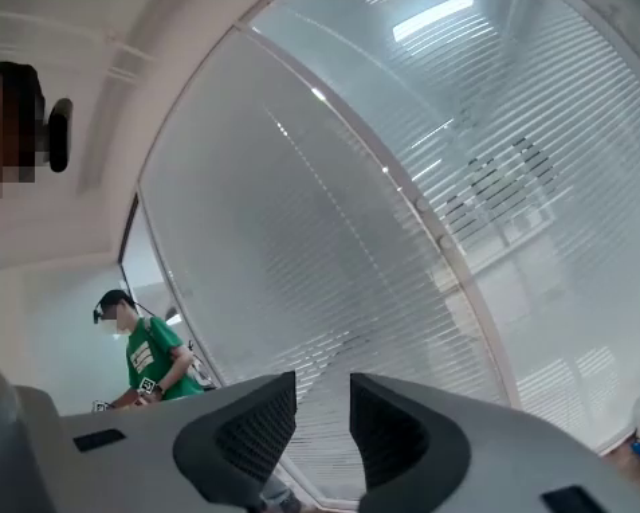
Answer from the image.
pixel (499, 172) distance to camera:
331 millimeters
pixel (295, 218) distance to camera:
555 millimeters
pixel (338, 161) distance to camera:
485 millimeters
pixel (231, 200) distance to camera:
653 millimeters
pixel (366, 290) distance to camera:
492 millimeters
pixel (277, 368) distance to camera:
656 millimeters
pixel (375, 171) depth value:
448 millimeters
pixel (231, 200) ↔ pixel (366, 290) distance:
527 millimeters
